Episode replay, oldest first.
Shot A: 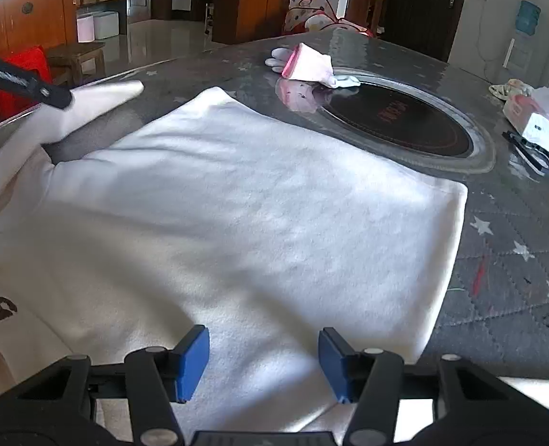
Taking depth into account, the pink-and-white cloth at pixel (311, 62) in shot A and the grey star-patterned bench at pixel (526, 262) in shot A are 0.37 m apart.
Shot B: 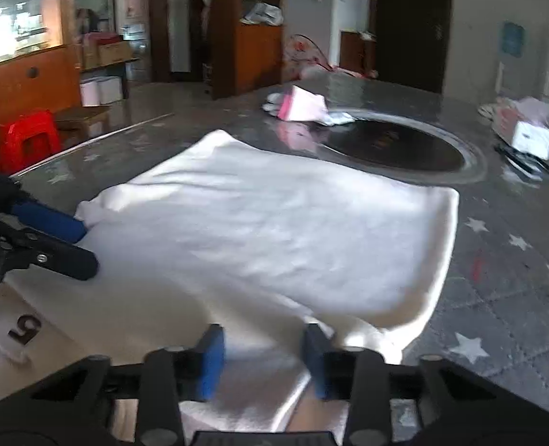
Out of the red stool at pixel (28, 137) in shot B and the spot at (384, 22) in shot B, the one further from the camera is the spot at (384, 22) in shot B.
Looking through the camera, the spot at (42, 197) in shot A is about 0.22 m away.
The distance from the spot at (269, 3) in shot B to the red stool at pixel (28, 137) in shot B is 3.09 m.
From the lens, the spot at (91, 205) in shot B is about 0.27 m away.
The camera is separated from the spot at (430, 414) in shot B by 0.06 m.
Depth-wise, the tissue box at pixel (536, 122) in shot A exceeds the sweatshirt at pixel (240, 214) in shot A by 0.23 m.
